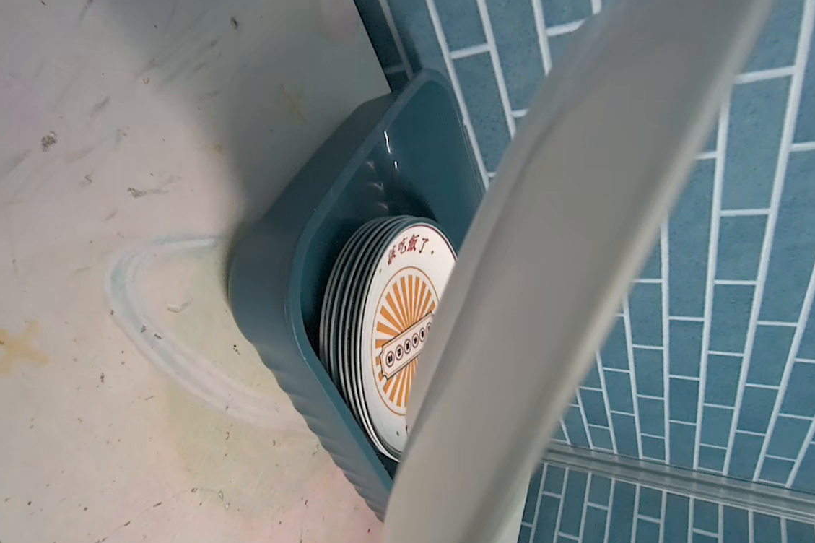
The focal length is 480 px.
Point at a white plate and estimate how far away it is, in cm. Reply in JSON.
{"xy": [413, 265], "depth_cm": 37.0}
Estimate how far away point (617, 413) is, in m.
0.80
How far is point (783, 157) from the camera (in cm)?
38.5
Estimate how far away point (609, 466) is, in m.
0.91
